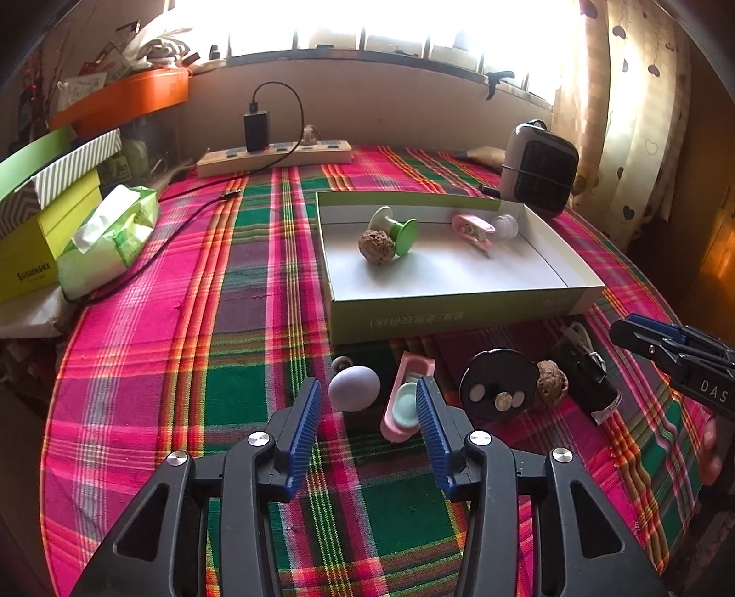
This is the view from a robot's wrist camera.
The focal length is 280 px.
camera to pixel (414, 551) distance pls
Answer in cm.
about 9.3 centimetres
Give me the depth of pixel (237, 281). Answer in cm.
about 20.0 centimetres
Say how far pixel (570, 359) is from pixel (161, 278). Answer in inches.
about 12.6 inches
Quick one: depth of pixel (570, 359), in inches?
about 6.0 inches
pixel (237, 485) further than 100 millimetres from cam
no
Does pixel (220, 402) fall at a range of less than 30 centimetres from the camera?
yes
